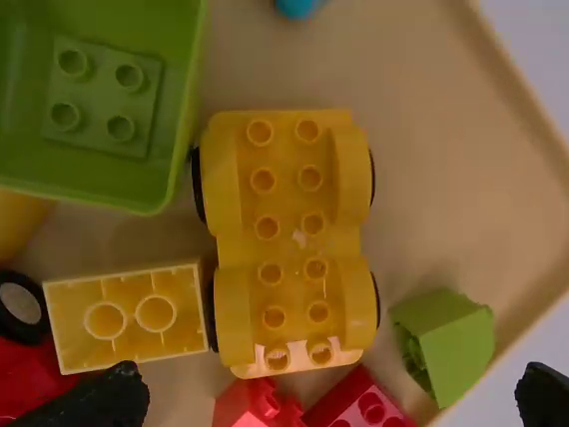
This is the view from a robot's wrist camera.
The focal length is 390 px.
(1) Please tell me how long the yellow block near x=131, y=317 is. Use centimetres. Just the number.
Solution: 4.8
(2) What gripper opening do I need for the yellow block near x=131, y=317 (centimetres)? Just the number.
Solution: 3.1
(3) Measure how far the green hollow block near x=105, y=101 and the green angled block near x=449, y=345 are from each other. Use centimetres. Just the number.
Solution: 14.7
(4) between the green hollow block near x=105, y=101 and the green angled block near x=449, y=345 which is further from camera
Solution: green angled block
